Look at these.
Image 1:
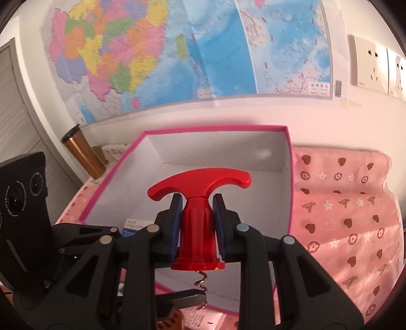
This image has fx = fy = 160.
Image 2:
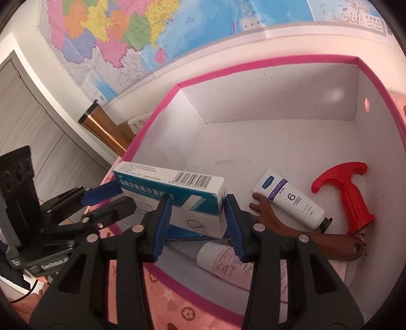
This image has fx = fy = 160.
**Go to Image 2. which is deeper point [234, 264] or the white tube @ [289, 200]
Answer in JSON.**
{"estimate": "white tube @ [289, 200]"}

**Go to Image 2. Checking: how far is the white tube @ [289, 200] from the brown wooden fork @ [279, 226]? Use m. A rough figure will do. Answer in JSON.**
{"estimate_m": 0.03}

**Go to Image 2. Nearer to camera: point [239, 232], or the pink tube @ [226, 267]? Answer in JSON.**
{"estimate": "point [239, 232]"}

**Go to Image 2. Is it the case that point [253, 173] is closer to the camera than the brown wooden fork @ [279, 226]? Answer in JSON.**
{"estimate": false}

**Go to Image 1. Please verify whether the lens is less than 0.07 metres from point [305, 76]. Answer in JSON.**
{"estimate": false}

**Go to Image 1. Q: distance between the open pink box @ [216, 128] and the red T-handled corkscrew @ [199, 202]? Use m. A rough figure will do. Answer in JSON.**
{"estimate_m": 0.18}

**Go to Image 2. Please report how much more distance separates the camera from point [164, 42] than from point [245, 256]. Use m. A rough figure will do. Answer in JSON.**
{"estimate_m": 0.15}

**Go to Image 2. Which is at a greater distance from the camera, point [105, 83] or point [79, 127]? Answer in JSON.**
{"estimate": "point [79, 127]"}

